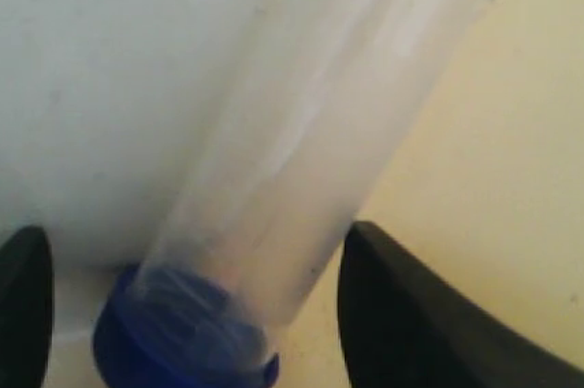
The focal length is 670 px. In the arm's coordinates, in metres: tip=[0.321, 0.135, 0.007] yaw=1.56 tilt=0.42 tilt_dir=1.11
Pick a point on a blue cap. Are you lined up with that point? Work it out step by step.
Blue cap: pixel (177, 377)
Spot straight below the gripper: (191, 274)
Offset right in the image ≈ -0.009 m
Offset up in the image ≈ -0.005 m
Image right, in the arm's axes = (cos(yaw), sin(yaw)) = (cos(1.56), sin(1.56)) = (0.011, 1.000)
Image up, in the arm's axes = (-sin(yaw), cos(yaw)) = (-1.000, 0.011)
Move = offset right * image right + offset up * image up = -0.009 * (0.011, 1.000) + (-0.005) * (-1.000, 0.011) = (0.005, -0.009) m
New position = tip + move = (0.321, 0.135) + (0.005, -0.009) = (0.326, 0.126) m
Length of the move = sqrt(0.005^2 + (-0.009)^2) = 0.010 m
Lined up (within 0.02 m)? 0.010 < 0.02, so yes
